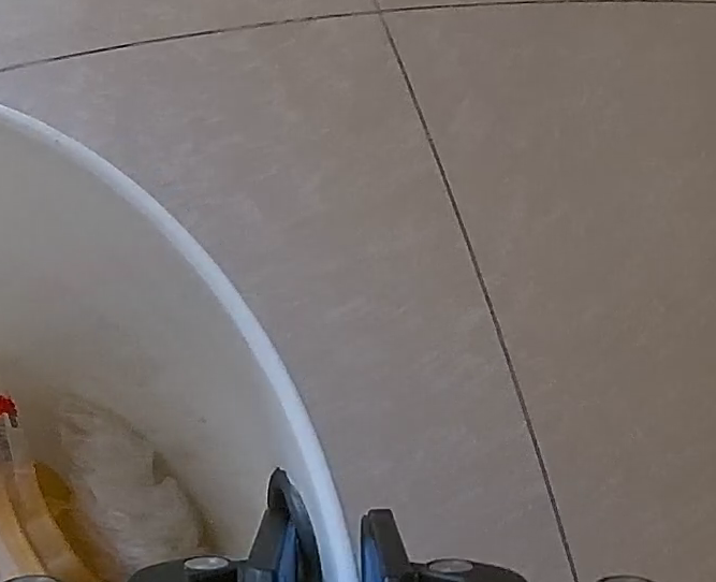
1 metre — is the spot at pixel <414, 164> closer than that to the camera? Write 1 for yes and 0 for no.

1

0.15 metres — is the spot at pixel <29, 508> closer than that to the camera? Write 1 for yes and 0 for no.

0

0.3 metres — is the spot at pixel <324, 20> closer than that to the camera? Write 1 for yes and 0 for no.

0

0.21 metres — is the spot at pixel <681, 462> closer than that to the camera? Write 1 for yes and 0 for no.

0

1 metre — is the spot at pixel <9, 87> closer than that to the camera? Write 1 for yes and 0 for no.

1

